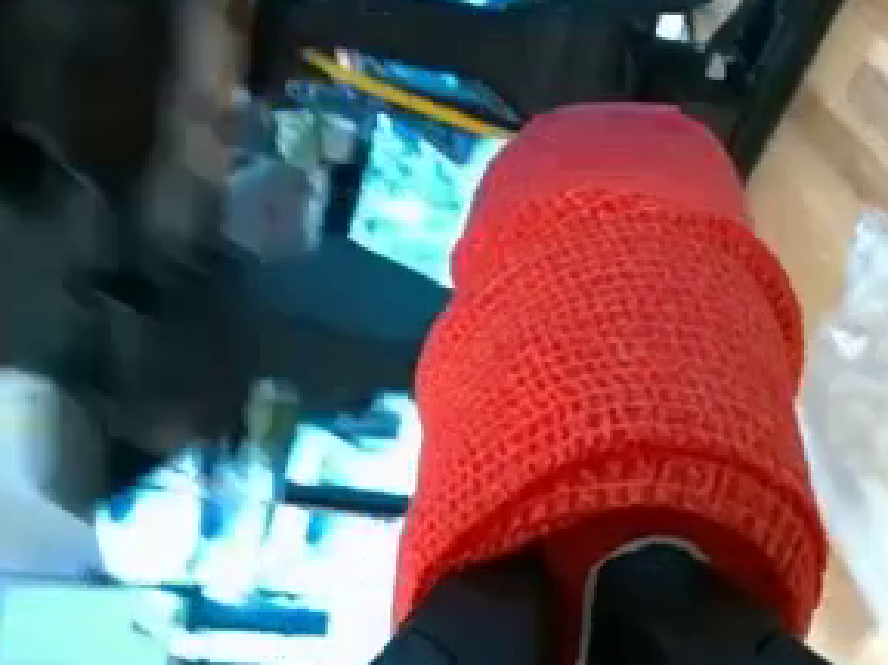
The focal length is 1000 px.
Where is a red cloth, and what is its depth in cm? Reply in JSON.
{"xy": [614, 354], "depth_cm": 10.4}
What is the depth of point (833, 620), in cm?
47.3
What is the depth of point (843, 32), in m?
0.534
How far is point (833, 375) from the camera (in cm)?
50.1
